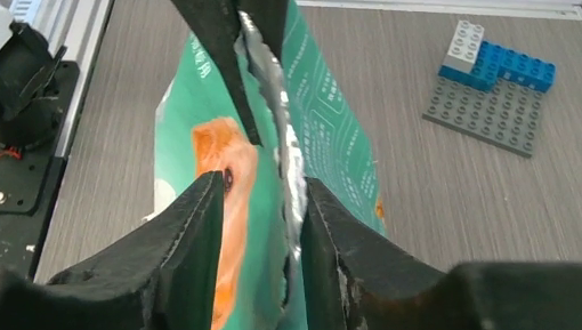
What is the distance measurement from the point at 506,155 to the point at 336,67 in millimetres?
223

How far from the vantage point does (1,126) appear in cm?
47.4

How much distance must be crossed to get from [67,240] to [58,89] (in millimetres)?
187

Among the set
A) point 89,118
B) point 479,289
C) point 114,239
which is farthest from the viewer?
point 89,118

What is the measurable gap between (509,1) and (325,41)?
1.017 ft

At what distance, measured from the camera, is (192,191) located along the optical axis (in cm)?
12.6

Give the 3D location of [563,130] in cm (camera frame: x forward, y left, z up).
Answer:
(59.5, -32.1, 4.2)

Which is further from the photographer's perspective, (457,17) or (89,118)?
(457,17)

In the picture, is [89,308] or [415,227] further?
[415,227]

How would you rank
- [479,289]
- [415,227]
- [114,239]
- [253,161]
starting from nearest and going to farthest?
[479,289] → [253,161] → [114,239] → [415,227]

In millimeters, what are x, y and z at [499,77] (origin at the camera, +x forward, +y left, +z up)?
(615, -257, 110)

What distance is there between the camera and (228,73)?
162 millimetres

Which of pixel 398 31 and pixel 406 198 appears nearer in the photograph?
pixel 406 198

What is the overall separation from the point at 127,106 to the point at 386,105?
307 millimetres

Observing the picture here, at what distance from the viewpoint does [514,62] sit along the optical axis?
0.602 m

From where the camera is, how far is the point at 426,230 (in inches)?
20.44

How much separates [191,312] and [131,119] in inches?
19.44

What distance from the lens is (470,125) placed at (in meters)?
0.580

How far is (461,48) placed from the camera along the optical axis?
586 mm

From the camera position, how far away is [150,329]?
0.211ft

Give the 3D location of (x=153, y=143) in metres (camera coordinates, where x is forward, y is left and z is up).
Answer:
(0.543, 0.154, 0.025)

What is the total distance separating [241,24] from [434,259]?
0.409m

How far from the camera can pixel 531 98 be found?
1.981ft
